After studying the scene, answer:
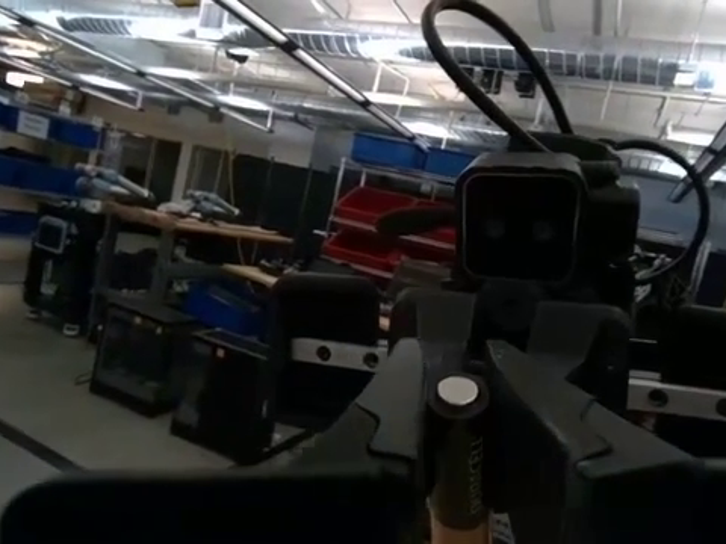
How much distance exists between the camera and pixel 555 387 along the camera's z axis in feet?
0.251

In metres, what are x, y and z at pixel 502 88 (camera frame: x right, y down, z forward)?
(1.142, -1.495, 3.891)

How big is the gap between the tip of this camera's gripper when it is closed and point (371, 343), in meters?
0.087

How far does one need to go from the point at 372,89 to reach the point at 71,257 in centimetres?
275.5

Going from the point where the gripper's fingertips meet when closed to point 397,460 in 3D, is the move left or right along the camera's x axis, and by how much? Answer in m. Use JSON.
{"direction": "left", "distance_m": 0.018}

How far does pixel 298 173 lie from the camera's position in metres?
4.534

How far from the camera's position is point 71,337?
356.6 centimetres

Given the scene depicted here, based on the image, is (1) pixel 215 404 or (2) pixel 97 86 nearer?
(1) pixel 215 404

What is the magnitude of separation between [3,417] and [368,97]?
3468mm

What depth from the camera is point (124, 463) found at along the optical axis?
7.310 feet

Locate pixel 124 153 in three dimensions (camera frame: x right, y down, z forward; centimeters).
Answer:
(-236.6, -118.8, 516.7)

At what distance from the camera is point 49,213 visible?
358.9 centimetres

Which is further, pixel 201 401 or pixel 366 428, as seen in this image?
pixel 201 401

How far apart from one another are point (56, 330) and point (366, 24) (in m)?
3.176

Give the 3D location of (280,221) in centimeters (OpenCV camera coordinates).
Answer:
(-72.4, -45.3, 450.6)

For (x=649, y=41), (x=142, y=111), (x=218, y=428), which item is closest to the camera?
(x=218, y=428)

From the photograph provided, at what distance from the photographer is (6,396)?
260.5 centimetres

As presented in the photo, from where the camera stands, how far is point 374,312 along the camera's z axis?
0.189 meters

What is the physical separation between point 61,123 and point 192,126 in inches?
44.71

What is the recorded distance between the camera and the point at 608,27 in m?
3.099

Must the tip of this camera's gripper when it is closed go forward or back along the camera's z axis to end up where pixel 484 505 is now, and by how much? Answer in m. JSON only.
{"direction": "back", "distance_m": 0.020}

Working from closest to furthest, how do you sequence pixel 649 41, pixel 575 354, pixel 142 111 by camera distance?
pixel 575 354
pixel 649 41
pixel 142 111

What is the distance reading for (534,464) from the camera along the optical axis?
0.071 meters

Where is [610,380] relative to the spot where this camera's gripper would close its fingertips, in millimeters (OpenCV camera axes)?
(51, 12, 29)

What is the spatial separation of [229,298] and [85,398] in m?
1.003

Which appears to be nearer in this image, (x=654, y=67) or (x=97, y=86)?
(x=654, y=67)

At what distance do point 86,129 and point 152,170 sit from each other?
0.650 meters
